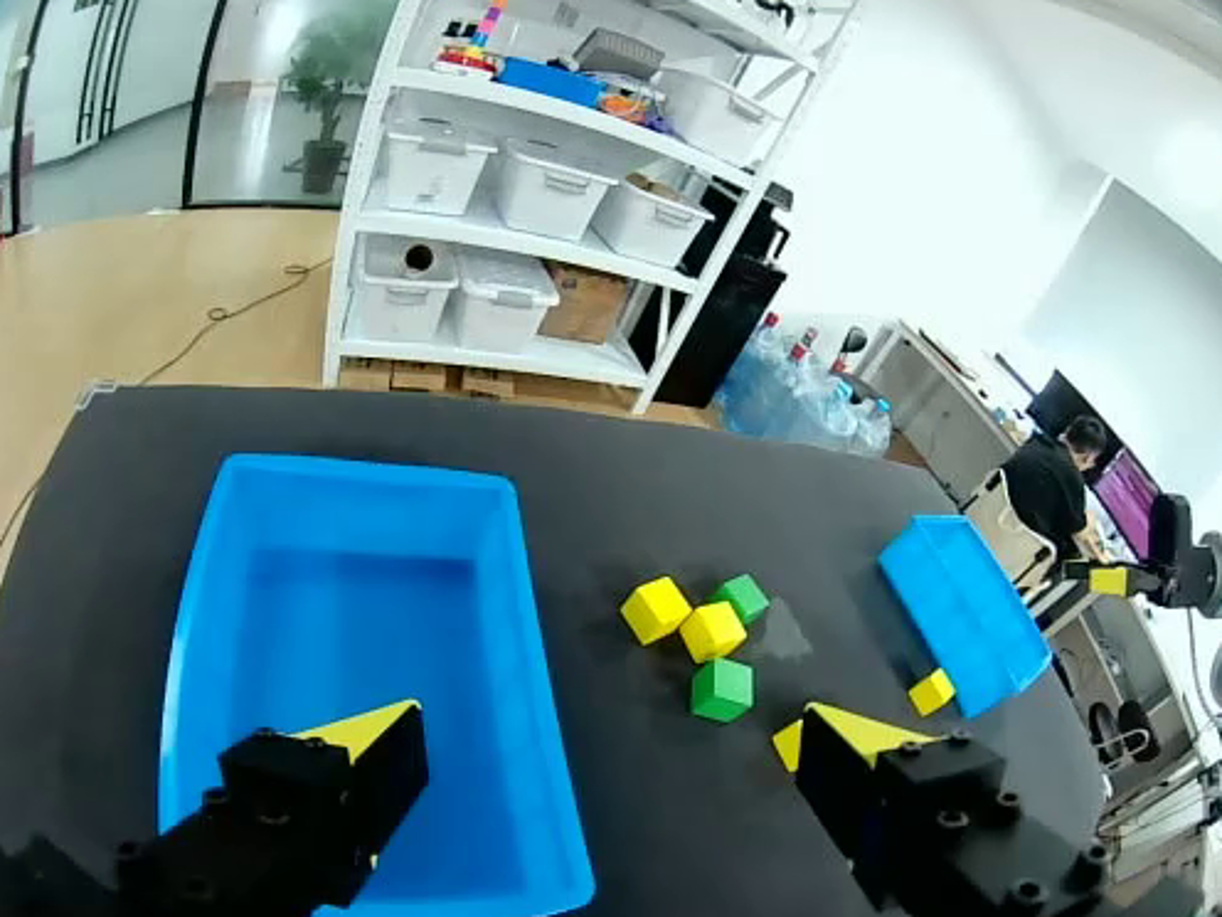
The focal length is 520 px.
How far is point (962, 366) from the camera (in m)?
2.152
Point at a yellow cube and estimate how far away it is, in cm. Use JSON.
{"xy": [654, 610], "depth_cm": 33.3}
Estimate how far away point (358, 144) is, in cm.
89.8
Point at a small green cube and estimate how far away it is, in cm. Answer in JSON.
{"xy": [742, 590], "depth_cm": 37.7}
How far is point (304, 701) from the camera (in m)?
0.228
